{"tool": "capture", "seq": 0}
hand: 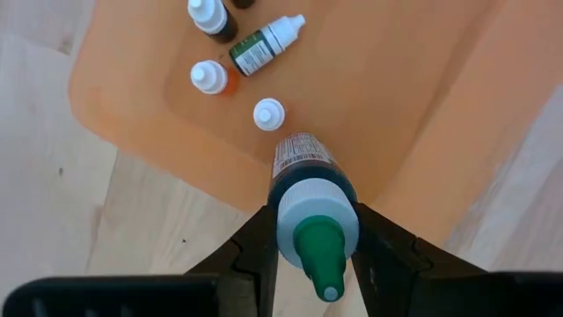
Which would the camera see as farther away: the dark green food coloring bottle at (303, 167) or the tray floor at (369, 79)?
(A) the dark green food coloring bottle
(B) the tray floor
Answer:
B
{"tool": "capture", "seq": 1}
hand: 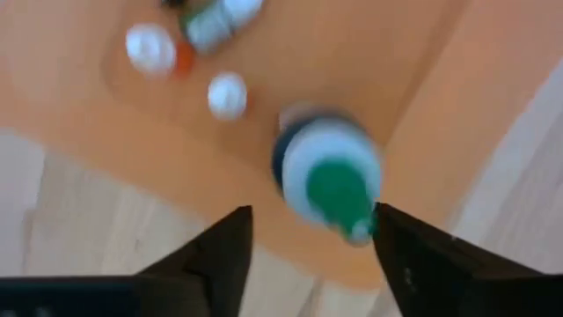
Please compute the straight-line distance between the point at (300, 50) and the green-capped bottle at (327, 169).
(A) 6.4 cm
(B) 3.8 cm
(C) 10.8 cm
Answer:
C
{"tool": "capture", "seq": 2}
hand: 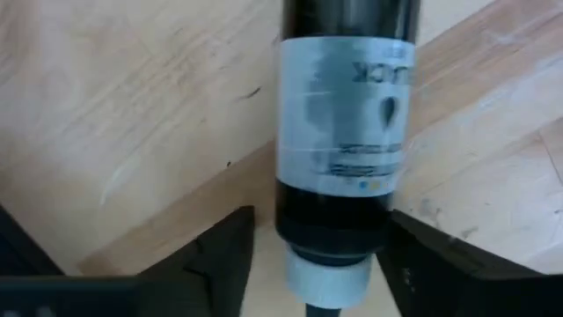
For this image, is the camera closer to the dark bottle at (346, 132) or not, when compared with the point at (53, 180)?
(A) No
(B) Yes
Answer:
B
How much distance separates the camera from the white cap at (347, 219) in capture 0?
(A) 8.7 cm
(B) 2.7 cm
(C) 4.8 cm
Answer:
A
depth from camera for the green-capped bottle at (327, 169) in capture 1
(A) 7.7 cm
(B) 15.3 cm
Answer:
A
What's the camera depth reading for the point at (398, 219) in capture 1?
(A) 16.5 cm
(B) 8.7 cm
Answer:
B
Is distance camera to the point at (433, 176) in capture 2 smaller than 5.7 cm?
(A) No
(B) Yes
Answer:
A
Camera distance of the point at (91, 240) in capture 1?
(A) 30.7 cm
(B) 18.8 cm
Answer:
B
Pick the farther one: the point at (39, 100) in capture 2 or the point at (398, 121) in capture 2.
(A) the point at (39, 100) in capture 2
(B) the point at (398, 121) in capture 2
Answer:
A
